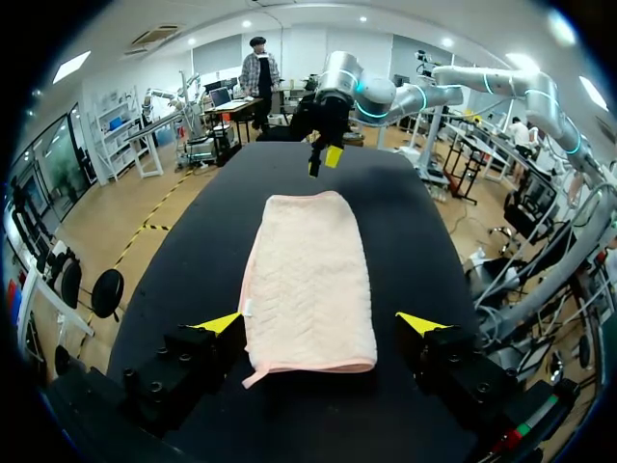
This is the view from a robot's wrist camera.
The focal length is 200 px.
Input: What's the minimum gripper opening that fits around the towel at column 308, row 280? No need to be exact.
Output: approx. 20 centimetres
